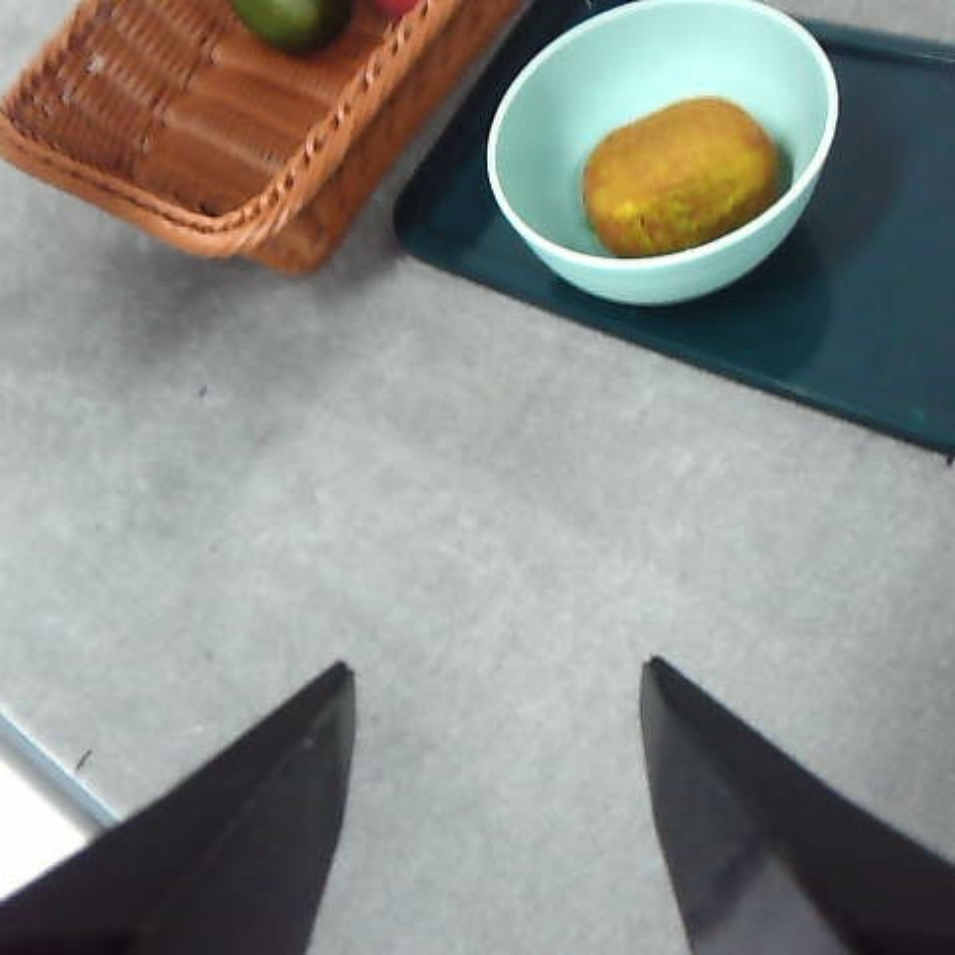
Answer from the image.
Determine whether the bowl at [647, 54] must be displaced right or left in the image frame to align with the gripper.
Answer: left
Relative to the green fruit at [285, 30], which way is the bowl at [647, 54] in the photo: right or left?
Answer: right
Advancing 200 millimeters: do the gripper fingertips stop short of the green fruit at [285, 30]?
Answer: Yep.
